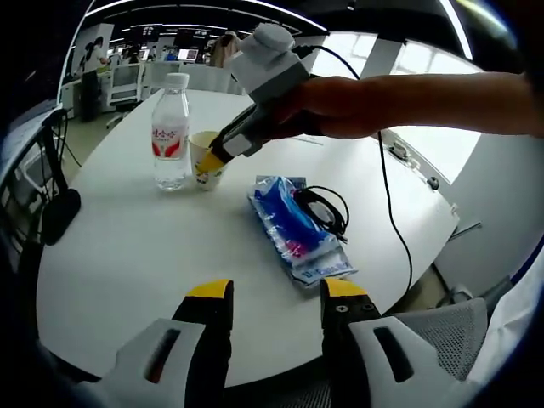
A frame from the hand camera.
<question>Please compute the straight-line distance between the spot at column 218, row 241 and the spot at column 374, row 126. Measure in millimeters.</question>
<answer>225</answer>
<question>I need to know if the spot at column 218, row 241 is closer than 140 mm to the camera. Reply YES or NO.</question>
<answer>NO.</answer>
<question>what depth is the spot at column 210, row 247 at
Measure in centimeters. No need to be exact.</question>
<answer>21</answer>
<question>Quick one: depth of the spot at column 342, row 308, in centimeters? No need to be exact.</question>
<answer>7</answer>
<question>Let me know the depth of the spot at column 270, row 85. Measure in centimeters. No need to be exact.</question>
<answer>15</answer>
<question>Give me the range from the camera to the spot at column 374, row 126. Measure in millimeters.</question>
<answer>150</answer>
